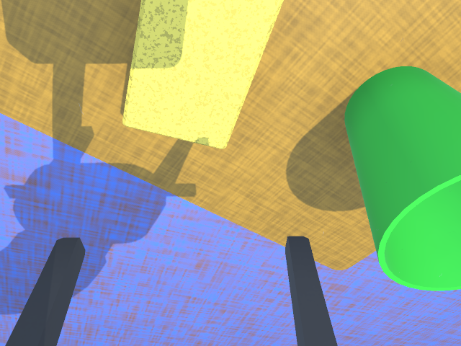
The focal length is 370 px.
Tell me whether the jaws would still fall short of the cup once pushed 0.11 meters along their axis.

No

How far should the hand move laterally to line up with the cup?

Right 0.094 meters

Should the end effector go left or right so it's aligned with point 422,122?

Right

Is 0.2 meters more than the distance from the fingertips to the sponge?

Yes

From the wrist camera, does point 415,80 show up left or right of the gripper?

Right

